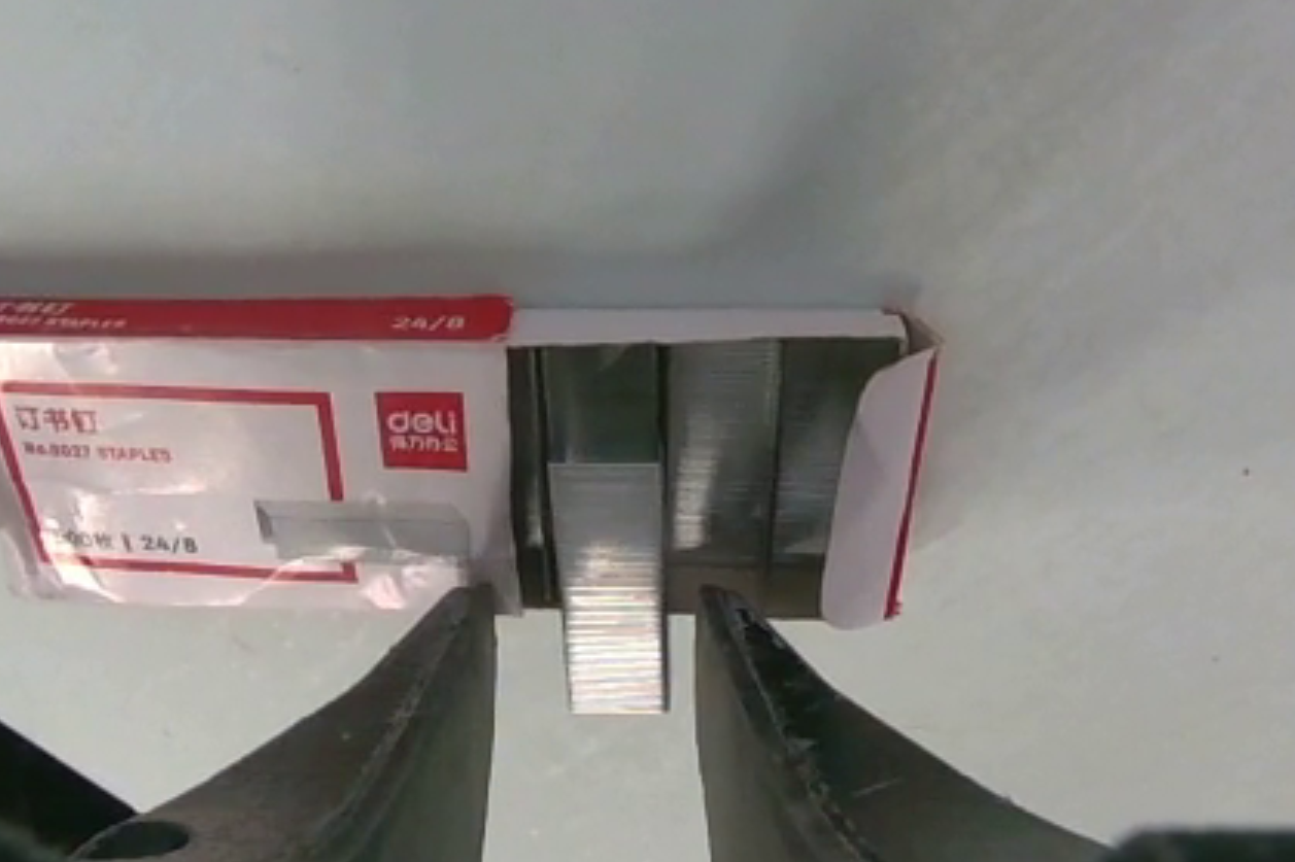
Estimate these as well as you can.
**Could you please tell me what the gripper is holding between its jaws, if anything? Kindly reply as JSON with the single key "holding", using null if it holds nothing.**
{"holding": null}

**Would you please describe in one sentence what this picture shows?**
A gripper's two dark jaws are open on either side of a strip of staples that sticks out of an open red-and-white Deli staple box on a pale surface.

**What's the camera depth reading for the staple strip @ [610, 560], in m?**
0.151 m.

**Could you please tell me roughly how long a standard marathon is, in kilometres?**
About 42 kilometres

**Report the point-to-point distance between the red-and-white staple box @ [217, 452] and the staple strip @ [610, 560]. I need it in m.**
0.049 m.

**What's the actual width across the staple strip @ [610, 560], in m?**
0.013 m.

